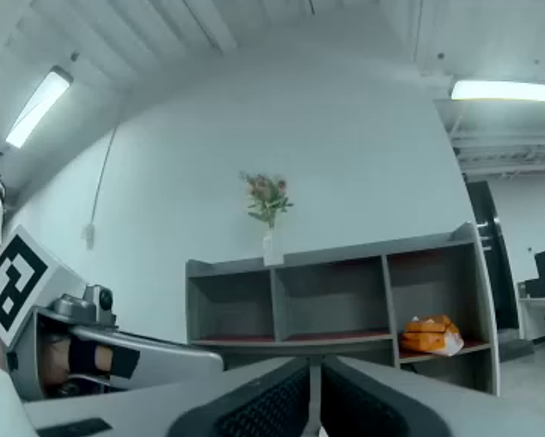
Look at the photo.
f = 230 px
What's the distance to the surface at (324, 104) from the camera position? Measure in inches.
The surface at (324, 104) sits 37.2 in from the camera.
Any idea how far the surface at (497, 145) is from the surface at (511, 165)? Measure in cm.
The straight-line distance between the surface at (497, 145) and the surface at (511, 165) is 79.5 cm.
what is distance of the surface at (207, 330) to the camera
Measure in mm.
Looking through the camera, the surface at (207, 330) is about 759 mm away.
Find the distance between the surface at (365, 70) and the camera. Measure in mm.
The distance from the camera to the surface at (365, 70) is 938 mm.
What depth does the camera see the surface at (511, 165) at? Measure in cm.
From where the picture was taken, the surface at (511, 165) is about 233.0 cm away.
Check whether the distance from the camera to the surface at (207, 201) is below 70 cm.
Nope.
